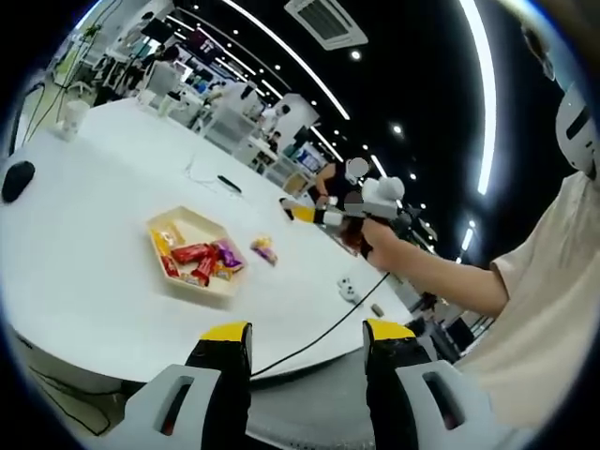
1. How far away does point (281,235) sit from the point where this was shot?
0.760 metres.
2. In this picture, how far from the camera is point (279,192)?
1.333 metres.
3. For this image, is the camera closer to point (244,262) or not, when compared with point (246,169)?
Yes.
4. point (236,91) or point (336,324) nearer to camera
Point (336,324).
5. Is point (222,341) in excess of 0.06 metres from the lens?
Yes.
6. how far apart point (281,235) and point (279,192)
0.640 metres.
